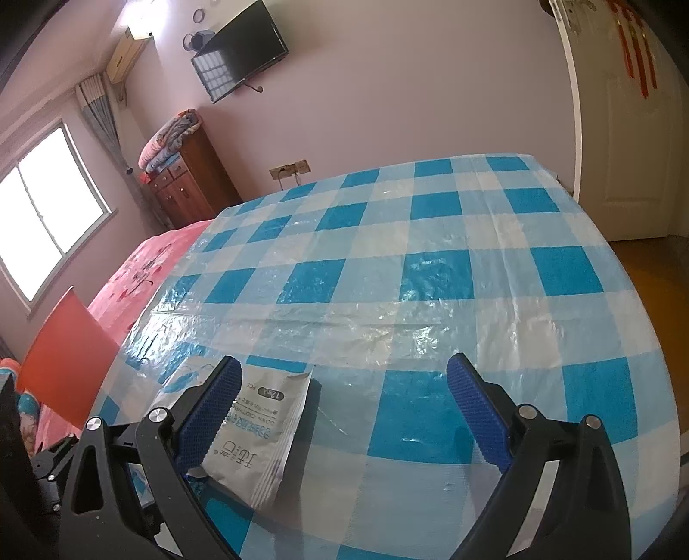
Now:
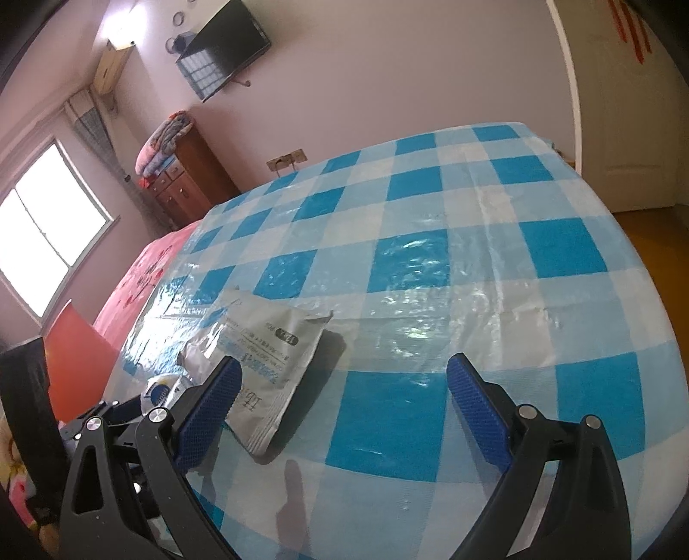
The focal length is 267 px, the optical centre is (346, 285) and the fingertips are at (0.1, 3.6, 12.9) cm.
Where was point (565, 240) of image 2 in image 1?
[569, 264]
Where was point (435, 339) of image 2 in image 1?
[462, 344]
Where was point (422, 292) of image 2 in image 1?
[449, 303]
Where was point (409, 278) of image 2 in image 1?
[438, 291]
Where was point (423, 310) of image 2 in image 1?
[451, 319]
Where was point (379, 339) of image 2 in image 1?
[411, 343]
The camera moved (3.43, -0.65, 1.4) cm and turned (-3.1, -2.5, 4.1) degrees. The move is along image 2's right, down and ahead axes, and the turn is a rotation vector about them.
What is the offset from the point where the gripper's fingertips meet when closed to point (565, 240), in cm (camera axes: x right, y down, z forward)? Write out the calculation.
Same point in image 1: (569, 264)
Lens distortion: too large to triangulate
Depth: about 13.6 cm
Right of the camera: about 15.1 cm
Down from the camera: about -3.1 cm
Offset = (right, down, depth) - fingertips = (15.1, -3.1, 13.6) - (0.1, 3.6, 12.9) = (15.0, -6.7, 0.7) cm
Is that point where the fingertips would close? no
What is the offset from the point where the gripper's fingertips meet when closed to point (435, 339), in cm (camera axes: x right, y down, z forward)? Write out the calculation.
Same point in image 1: (462, 344)
Lens distortion: too large to triangulate
Depth: about 13.8 cm
Right of the camera: about 4.8 cm
Down from the camera: about 3.0 cm
Offset = (right, down, depth) - fingertips = (4.8, 3.0, 13.8) - (0.1, 3.6, 12.9) = (4.7, -0.6, 0.9) cm
Is that point where the fingertips would close? maybe
